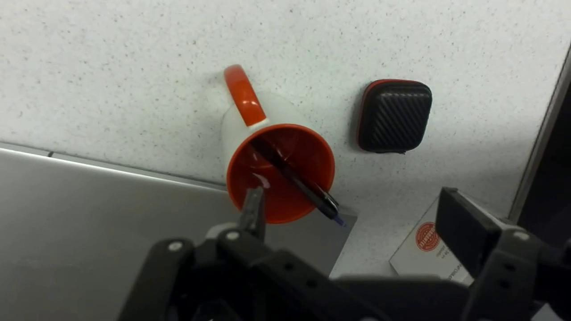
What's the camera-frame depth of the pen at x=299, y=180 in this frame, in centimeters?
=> Approximately 26.0 centimeters.
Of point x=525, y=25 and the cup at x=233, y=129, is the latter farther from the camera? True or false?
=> False.
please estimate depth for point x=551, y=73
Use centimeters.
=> Approximately 37.0 centimeters.
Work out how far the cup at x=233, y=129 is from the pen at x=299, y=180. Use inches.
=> Approximately 2.6 inches.
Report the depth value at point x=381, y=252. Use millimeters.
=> Approximately 436 millimeters.
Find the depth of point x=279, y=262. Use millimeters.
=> Approximately 94 millimeters.
